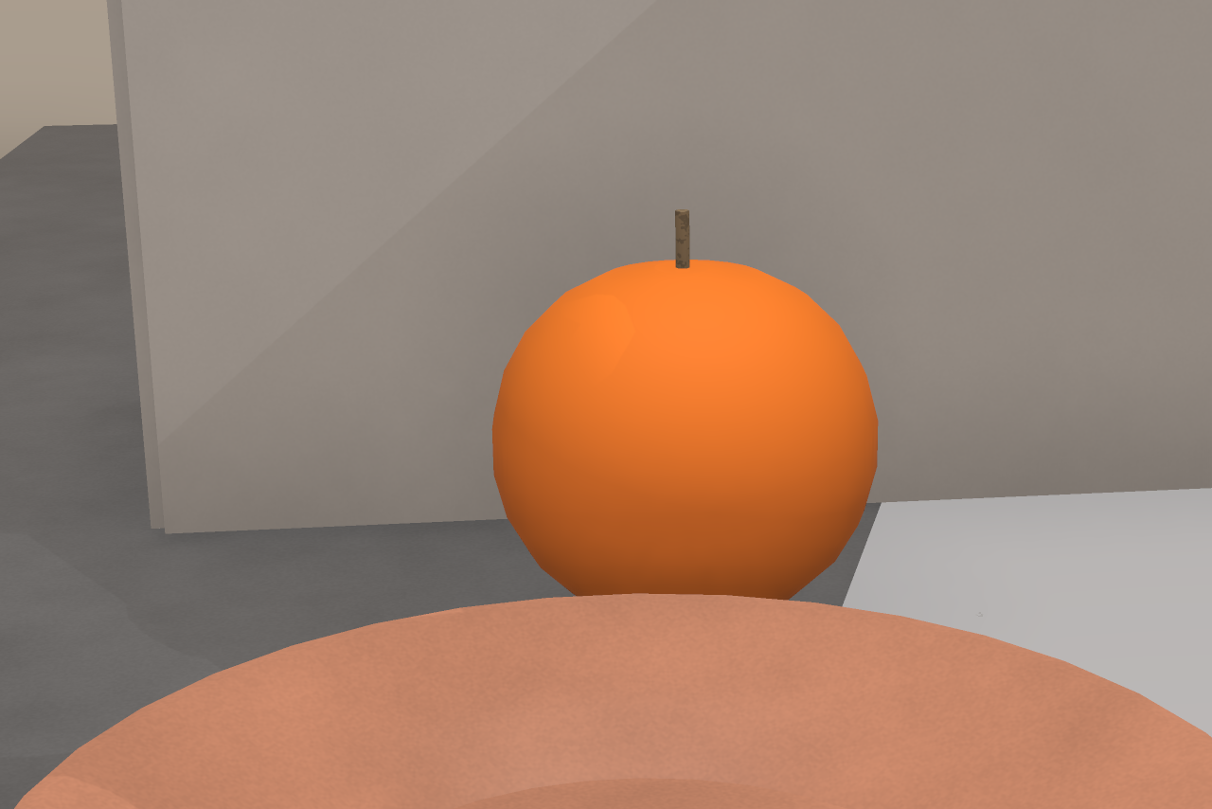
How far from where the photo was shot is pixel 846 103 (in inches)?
16.83

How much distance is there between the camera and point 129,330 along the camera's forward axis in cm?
60.8

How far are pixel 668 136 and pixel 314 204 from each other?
2.79 inches

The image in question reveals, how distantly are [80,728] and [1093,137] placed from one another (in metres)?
0.227

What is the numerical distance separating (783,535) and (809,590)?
4.9 cm

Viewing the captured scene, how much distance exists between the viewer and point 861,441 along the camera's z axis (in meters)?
0.373

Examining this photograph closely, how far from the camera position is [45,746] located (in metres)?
0.351

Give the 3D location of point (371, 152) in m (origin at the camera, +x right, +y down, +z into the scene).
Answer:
(-0.046, -0.049, 0.423)

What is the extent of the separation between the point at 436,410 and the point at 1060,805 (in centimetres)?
18.0

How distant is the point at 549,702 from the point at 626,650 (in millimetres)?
17

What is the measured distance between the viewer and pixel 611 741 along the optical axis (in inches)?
12.94

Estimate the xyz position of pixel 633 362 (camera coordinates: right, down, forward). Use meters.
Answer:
(0.005, -0.007, 0.360)

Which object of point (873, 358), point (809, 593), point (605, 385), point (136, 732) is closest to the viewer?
point (136, 732)

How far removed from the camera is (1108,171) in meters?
0.436

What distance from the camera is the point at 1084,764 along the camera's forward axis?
0.994 feet

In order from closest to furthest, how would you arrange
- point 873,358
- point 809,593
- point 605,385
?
1. point 605,385
2. point 809,593
3. point 873,358

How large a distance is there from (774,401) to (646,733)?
0.207ft

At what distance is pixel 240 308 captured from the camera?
1.410 ft

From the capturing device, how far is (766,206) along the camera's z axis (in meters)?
0.432

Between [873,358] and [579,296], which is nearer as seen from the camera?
[579,296]

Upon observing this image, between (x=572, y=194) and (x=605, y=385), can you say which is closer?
(x=605, y=385)

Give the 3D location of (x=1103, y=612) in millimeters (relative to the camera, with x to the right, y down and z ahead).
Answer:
(91, 38, 393)

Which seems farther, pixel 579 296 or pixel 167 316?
pixel 167 316
